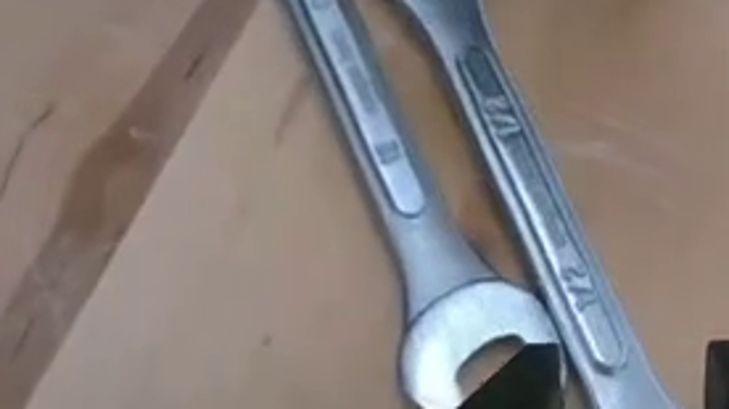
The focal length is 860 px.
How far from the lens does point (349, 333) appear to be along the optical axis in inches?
5.16

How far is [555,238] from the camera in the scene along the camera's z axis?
135 millimetres

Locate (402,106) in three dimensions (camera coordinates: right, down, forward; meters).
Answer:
(0.007, -0.016, 0.147)

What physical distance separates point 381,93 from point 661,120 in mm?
50

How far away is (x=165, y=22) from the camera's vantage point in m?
0.154

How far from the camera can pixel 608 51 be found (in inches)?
6.02

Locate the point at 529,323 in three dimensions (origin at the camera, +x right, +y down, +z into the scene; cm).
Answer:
(2.5, 1.8, 13.0)

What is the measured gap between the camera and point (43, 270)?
0.136 meters

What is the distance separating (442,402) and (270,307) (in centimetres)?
2.9

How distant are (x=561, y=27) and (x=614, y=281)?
50 mm

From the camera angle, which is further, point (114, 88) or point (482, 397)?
point (114, 88)

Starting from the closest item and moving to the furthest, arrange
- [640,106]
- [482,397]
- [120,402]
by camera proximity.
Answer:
[482,397]
[120,402]
[640,106]

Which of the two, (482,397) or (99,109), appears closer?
(482,397)

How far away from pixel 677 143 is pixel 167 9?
9.0 cm

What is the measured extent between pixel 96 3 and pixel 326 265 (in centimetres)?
6.0

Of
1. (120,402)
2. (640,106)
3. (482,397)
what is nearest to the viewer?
(482,397)

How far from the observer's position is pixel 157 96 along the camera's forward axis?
14.8 cm

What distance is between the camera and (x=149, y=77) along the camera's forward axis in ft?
0.490

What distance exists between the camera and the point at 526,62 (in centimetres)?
15.2

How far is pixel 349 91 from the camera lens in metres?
0.147

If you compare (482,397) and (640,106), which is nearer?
(482,397)

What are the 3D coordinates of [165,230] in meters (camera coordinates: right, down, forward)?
(-0.029, 0.004, 0.138)
